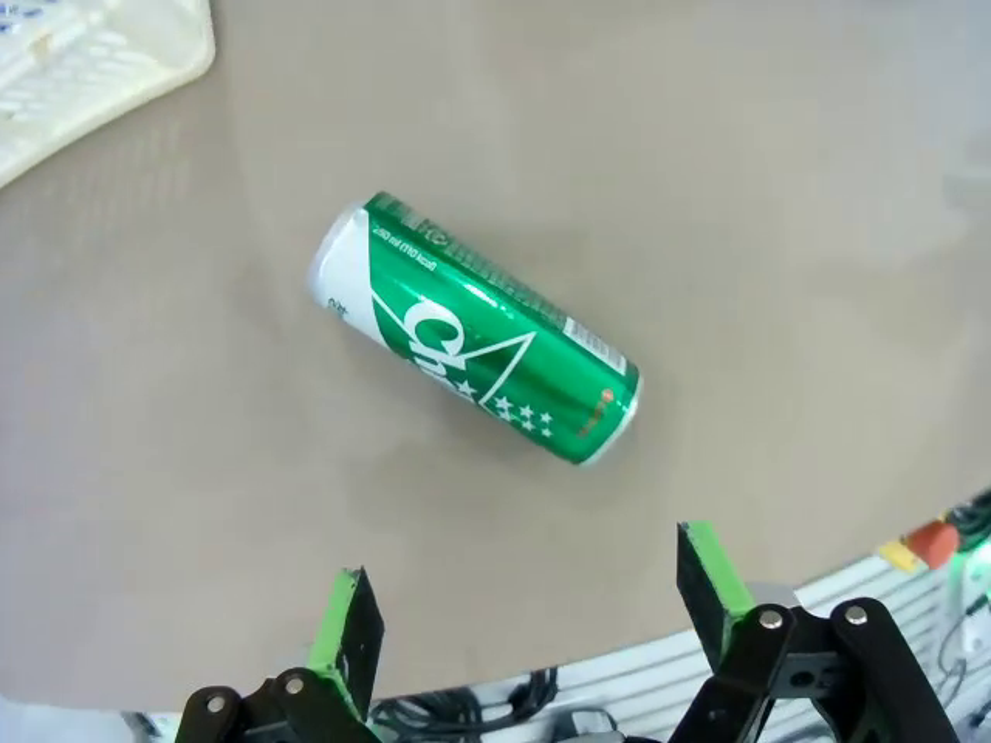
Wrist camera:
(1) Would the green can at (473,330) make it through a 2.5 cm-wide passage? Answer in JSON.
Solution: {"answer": false}
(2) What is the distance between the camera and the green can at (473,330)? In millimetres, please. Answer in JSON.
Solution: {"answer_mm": 204}
